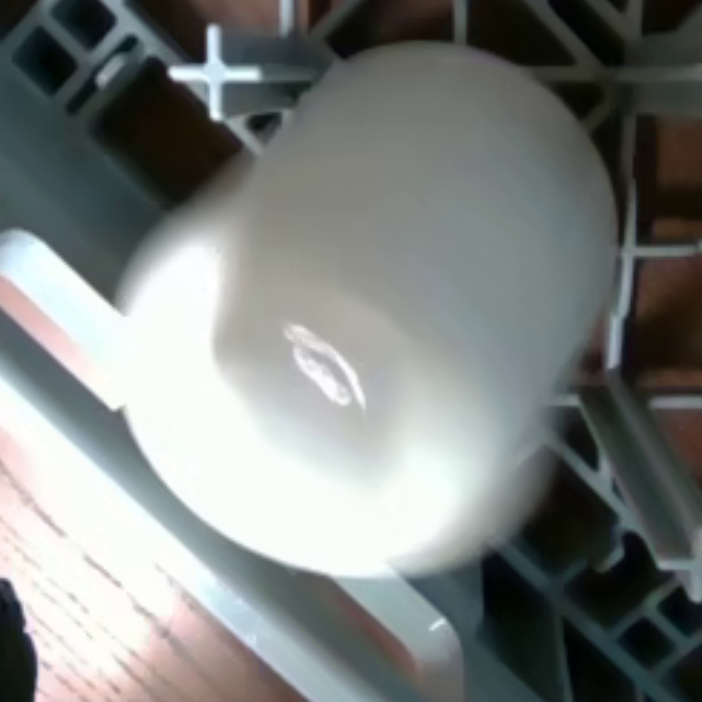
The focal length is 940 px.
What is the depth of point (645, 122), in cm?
21.4
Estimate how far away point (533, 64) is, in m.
0.208
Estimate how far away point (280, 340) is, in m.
0.128
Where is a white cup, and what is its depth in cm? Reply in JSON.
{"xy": [363, 294], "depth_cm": 12.8}
